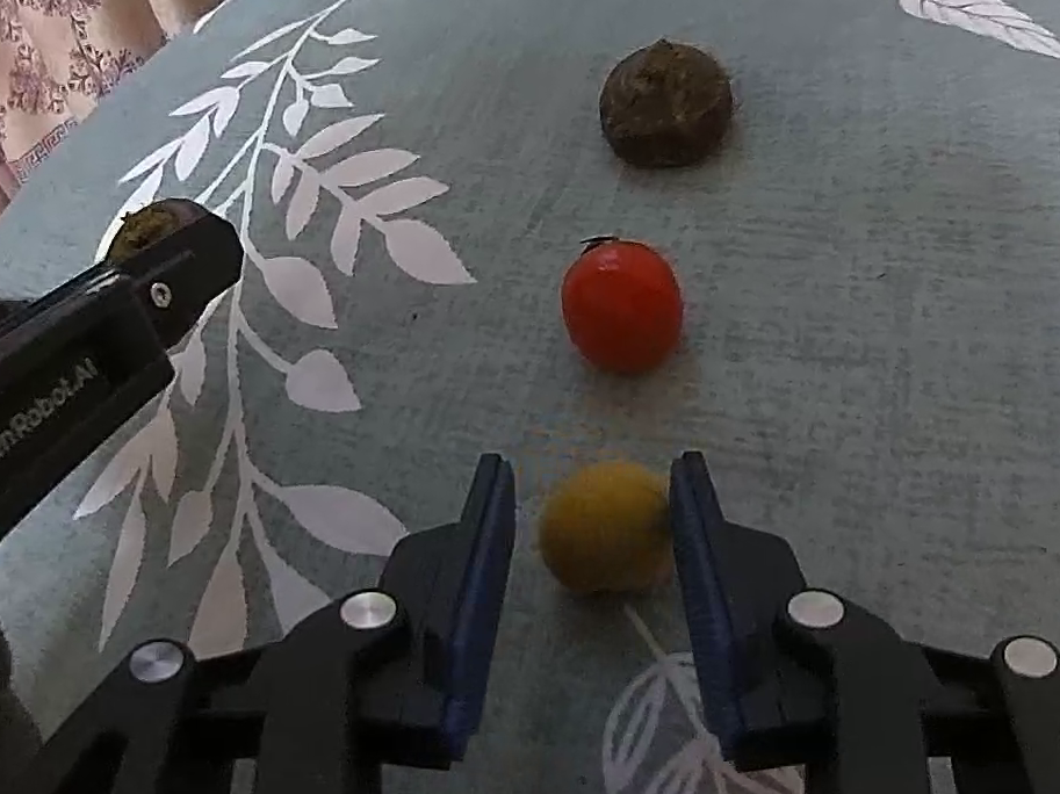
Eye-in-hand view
> What gripper opening do I need for the tomato? In centimeters, please.
2.7 cm
> Which object, the yellow fruit at pixel (607, 513) or the tomato, has more distance to the camera?
the tomato
